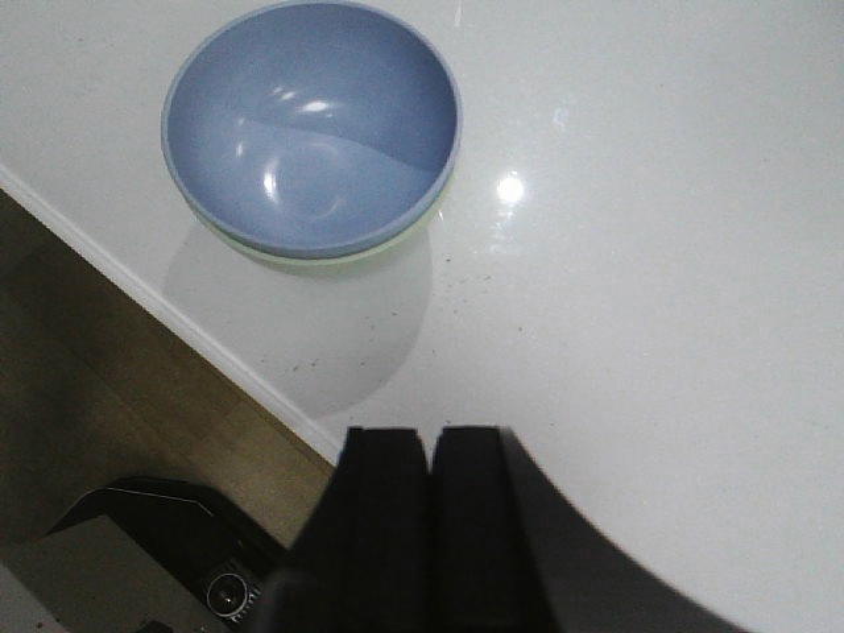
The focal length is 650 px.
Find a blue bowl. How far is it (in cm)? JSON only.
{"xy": [311, 115], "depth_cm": 35.4}
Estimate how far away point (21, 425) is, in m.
1.09
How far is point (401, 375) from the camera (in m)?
0.32
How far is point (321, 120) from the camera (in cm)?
35.5
